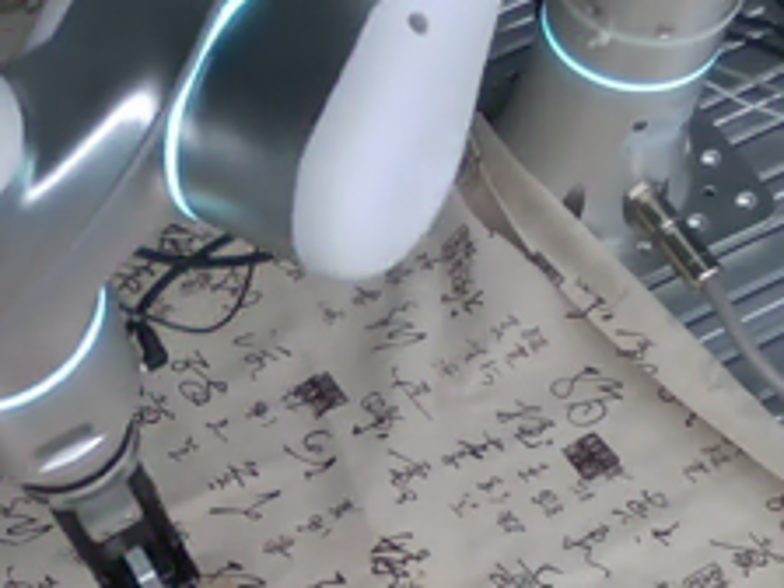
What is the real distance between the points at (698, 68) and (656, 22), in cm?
7.5
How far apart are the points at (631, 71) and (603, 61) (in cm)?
2.0
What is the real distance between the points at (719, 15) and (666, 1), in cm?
4.9
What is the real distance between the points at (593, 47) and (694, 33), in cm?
6.4
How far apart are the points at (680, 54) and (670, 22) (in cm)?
3.5
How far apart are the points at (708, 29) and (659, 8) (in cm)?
4.8
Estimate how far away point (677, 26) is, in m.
1.027
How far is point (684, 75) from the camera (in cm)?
107.6
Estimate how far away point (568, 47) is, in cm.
107.9
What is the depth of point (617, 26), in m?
1.036
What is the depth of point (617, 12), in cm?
102.7
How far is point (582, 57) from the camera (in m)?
1.075
